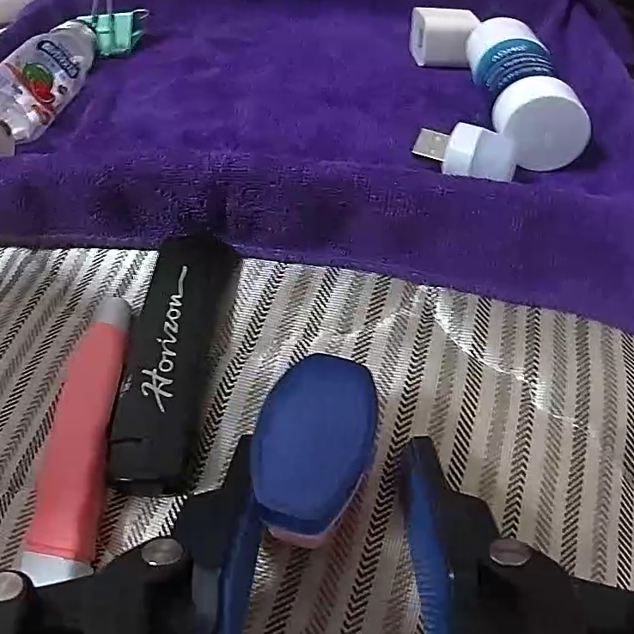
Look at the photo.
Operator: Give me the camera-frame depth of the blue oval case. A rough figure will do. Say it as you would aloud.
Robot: One hundred one millimetres
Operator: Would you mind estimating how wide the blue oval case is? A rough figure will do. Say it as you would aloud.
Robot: Twenty-three millimetres
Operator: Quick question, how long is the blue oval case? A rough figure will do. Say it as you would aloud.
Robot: Thirty-seven millimetres
